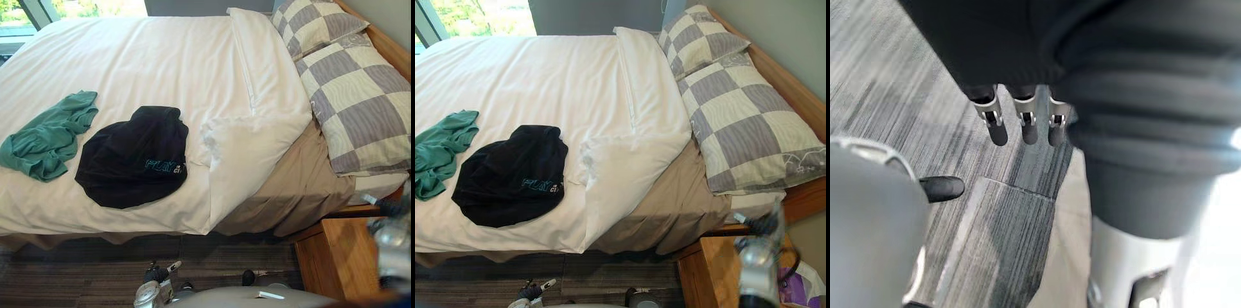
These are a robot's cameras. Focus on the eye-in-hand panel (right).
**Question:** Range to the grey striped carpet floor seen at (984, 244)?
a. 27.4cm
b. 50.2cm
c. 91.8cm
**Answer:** b

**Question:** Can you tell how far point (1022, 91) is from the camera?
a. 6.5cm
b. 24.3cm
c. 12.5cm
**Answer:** c

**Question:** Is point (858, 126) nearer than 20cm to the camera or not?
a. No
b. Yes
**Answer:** a

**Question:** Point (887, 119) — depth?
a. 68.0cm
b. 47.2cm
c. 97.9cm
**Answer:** b

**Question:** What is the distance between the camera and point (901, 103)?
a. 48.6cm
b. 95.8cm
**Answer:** a

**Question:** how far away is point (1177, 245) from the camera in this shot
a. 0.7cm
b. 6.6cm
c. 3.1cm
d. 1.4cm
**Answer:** b

